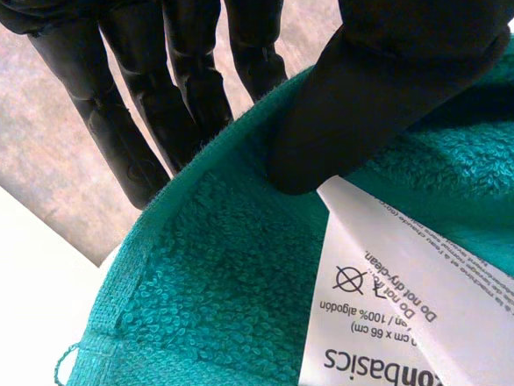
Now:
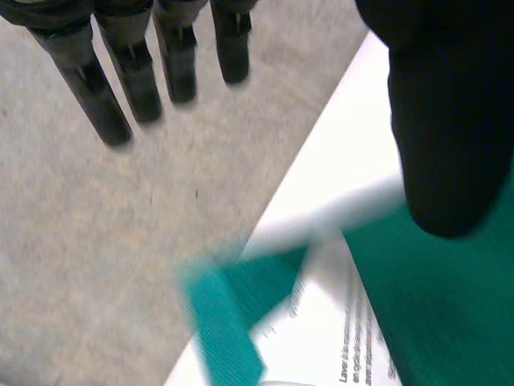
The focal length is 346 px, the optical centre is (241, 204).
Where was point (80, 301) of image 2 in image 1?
[87, 160]
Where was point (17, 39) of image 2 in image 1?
out of view
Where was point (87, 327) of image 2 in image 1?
[86, 180]
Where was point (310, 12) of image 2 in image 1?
[326, 12]
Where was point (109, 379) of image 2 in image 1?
[90, 221]
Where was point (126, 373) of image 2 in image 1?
[104, 221]
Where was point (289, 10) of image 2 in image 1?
[313, 3]
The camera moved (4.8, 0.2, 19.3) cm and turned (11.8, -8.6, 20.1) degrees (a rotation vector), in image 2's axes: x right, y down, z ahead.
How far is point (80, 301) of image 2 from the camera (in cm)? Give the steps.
Match in image 1: (87, 160)
Lens distortion: small
With the camera's turn undone = (87, 160) rotated by (-11.8, 8.6, -20.1) degrees = (151, 275)
Disparity in x = 151 - 80 = 71 px
Pixels from centre = 151 - 241 = -90 px
Depth = (focal length * move right - pixels from centre * move ahead) / disparity = (346 * 4.8 - (-90) * 19.3) / 71 = (1660.8 - (-1737)) / 71 = 3397.8 / 71 = 47.9 cm
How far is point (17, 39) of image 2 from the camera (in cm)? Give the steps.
Match in image 1: out of view, so can't triangulate
Estimated depth: about 45.2 cm
